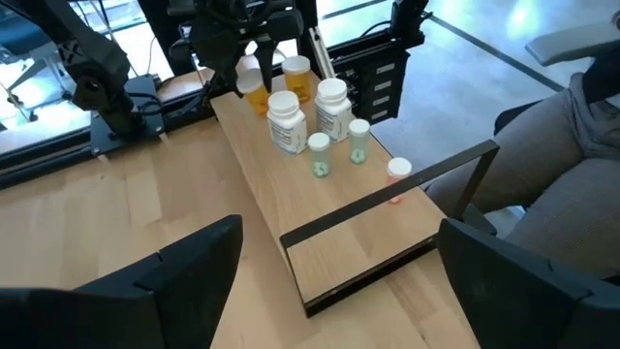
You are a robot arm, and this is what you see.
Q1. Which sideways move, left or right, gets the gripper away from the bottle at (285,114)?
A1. Right.

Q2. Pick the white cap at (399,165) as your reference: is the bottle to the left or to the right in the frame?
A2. Left.

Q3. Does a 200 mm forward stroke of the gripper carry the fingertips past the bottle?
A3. Nope.

